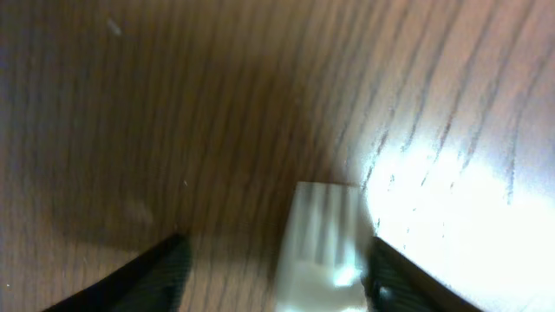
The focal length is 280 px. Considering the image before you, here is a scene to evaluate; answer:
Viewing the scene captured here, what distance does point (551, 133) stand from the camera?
0.265ft

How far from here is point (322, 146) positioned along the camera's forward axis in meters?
0.084

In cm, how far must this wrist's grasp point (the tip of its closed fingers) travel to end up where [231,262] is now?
1.5

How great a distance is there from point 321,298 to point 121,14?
0.331 ft

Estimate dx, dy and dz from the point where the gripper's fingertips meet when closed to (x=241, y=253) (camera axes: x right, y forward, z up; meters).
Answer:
(-0.011, 0.001, 0.001)

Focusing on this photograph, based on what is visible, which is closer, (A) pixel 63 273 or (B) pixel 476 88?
(B) pixel 476 88

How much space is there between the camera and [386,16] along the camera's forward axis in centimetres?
7.2

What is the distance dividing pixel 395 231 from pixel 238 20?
0.262 feet

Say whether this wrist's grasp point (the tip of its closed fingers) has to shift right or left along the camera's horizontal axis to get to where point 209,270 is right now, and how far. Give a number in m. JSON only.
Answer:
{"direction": "left", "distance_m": 0.023}

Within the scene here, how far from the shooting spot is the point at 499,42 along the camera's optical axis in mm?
74

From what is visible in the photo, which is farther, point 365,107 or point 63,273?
point 63,273

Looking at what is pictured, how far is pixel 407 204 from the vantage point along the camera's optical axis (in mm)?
89

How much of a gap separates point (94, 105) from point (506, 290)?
0.488 ft

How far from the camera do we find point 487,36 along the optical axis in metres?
0.073

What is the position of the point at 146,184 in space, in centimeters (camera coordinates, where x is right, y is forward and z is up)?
(-4.0, 8.8, -0.9)

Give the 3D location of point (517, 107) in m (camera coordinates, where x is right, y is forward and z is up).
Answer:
(0.069, 0.079, 0.013)

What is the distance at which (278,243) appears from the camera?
0.309 ft

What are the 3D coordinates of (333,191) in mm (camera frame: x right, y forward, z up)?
(18, 87, -11)

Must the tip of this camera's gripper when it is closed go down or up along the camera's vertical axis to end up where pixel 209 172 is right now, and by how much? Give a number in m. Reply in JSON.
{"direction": "up", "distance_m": 0.030}

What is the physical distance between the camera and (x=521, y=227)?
0.090 metres

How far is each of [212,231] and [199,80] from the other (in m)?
0.049

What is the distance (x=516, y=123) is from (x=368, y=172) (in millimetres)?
44

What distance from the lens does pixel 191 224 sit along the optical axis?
0.092 metres
